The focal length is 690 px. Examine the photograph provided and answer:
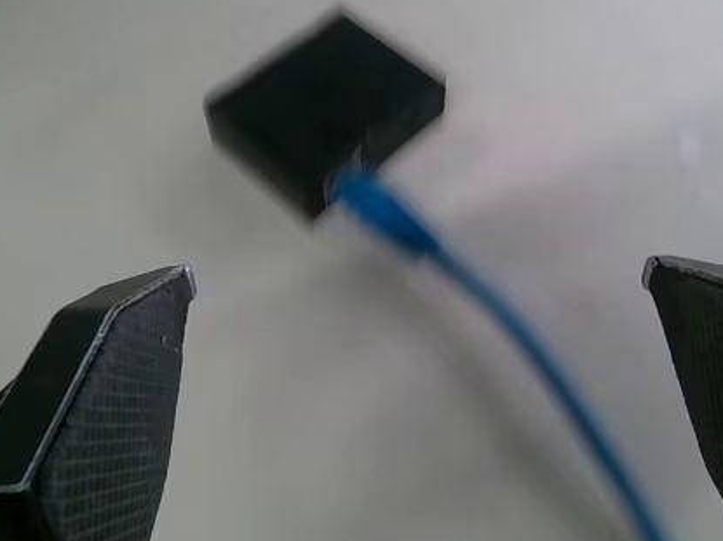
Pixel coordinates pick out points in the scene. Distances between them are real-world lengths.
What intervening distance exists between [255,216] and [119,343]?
106 millimetres

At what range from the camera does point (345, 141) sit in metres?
0.174

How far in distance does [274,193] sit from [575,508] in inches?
4.10

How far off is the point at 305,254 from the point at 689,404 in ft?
0.326

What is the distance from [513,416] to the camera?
14.7 centimetres

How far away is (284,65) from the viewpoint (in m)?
0.188

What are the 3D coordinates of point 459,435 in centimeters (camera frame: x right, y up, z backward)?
(2.1, -3.5, -14.6)

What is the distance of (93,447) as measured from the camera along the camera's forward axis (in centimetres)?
6.7

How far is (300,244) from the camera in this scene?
0.566ft

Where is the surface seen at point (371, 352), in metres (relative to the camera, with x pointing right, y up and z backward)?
(0.002, -0.018, -0.156)

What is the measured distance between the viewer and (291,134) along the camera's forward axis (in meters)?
0.175

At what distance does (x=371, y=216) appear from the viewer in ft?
0.549

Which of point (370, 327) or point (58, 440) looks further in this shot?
point (370, 327)

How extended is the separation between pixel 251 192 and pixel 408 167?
4.2 cm

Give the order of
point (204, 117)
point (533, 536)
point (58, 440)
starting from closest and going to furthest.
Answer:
point (58, 440), point (533, 536), point (204, 117)

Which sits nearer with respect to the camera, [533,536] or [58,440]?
[58,440]

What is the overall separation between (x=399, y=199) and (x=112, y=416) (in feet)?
0.355

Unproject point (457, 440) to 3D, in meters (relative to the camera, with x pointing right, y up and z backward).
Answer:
(0.020, -0.036, -0.146)

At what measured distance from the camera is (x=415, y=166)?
18.5 cm

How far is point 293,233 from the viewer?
174mm

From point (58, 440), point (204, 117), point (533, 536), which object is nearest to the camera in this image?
point (58, 440)
